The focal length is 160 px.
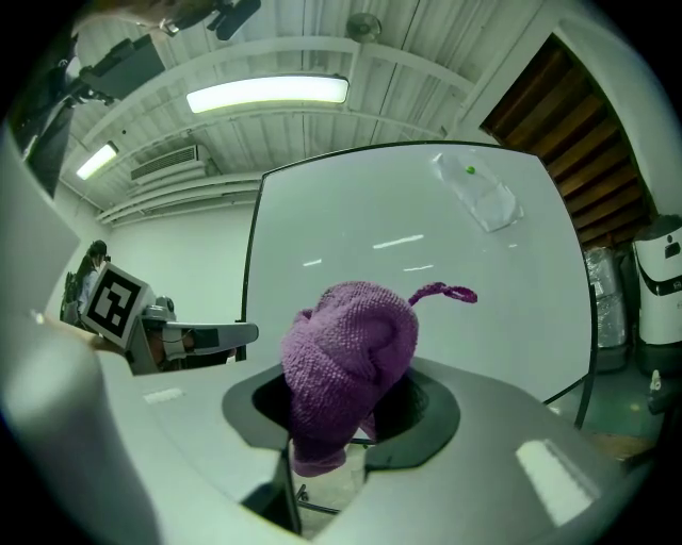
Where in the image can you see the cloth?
(347,357)

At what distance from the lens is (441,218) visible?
0.372m

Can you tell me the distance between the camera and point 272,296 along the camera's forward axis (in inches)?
16.96

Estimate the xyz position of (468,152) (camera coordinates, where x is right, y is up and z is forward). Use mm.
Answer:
(426, 398, 389)

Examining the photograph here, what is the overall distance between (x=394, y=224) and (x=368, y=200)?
104 mm

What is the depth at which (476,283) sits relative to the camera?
320mm

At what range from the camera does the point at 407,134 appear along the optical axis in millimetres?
1338

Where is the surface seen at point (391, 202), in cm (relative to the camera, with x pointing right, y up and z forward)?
(13.4, 18.4, 41.2)

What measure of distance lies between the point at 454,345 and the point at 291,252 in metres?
0.482

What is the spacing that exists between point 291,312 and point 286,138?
1.858 metres

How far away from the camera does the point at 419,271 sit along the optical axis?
35.9 cm

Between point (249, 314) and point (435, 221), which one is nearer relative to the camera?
point (435, 221)

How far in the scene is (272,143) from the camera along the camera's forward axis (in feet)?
4.616

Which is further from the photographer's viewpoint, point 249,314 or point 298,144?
point 298,144

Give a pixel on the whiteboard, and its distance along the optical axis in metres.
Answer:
[425, 257], 0.362 metres

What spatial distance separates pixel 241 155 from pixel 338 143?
1.155 m

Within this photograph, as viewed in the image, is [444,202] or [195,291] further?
[195,291]

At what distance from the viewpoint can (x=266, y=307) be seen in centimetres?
42.8

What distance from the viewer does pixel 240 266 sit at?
169.4 cm
